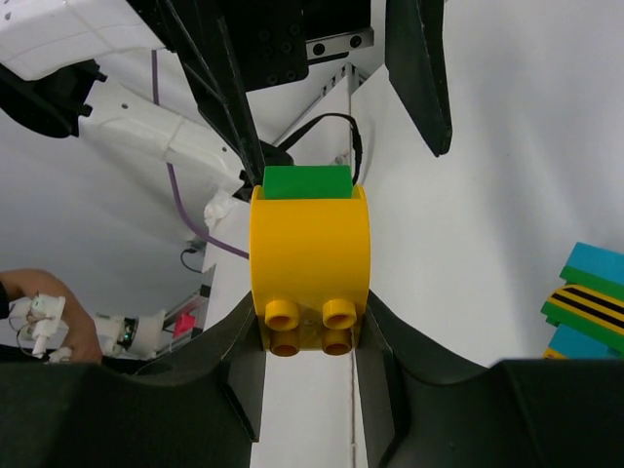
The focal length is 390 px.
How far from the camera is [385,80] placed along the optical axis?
625mm

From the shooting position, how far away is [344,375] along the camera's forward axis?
0.458 m

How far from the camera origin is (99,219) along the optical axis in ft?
4.179

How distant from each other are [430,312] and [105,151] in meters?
1.012

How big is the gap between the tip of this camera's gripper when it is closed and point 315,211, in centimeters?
5.1

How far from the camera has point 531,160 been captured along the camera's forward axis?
356mm

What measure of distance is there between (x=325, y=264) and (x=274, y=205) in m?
0.022

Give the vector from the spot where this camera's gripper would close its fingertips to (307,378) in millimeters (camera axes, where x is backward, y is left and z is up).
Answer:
(-363, 13, -166)

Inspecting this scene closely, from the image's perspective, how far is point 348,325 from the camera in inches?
4.37

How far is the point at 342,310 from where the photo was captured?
0.107 meters

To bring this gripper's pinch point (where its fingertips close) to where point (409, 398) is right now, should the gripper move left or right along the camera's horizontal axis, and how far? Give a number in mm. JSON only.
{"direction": "right", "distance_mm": 18}

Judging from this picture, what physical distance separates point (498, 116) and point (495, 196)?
0.096 meters

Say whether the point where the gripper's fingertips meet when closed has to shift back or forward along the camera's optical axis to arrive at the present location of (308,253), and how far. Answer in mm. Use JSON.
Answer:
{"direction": "back", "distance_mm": 45}

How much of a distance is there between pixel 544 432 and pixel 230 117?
0.138 meters

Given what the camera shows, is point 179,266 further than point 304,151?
Yes

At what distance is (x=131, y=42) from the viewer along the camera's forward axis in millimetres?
299

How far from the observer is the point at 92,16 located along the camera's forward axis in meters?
0.285

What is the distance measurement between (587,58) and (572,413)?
426 mm

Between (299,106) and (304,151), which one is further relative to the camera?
(299,106)

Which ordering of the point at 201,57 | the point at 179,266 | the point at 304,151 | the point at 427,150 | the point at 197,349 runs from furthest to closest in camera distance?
the point at 179,266
the point at 304,151
the point at 427,150
the point at 201,57
the point at 197,349

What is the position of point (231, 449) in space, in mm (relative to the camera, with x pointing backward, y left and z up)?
(-77, 18, -43)

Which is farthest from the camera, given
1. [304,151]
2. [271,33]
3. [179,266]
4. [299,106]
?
[179,266]

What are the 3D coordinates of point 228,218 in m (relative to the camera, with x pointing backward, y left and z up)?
(-1.016, 0.239, 0.053)

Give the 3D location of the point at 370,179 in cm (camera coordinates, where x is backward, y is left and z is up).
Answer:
(-56.2, -7.4, 8.6)

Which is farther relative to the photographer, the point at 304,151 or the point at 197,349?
the point at 304,151

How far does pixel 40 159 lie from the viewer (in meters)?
1.059

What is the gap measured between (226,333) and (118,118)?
0.427 m
